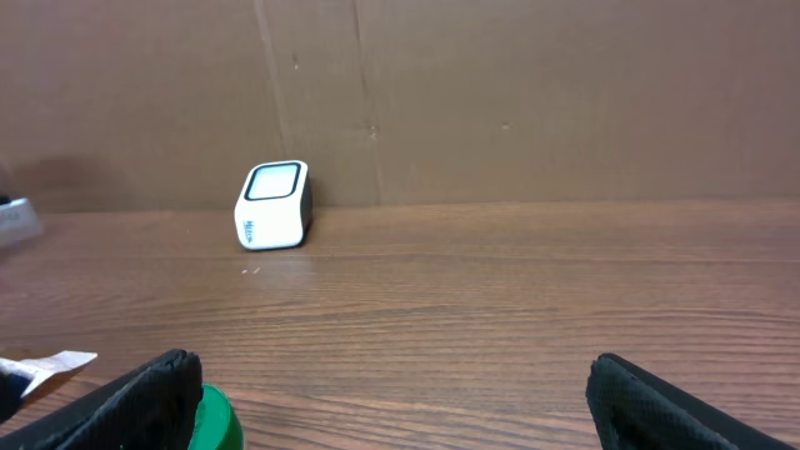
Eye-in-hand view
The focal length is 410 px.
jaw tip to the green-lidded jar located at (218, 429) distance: 157 millimeters
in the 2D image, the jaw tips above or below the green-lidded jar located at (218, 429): above
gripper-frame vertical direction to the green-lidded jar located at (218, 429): down
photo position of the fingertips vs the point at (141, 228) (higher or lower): lower
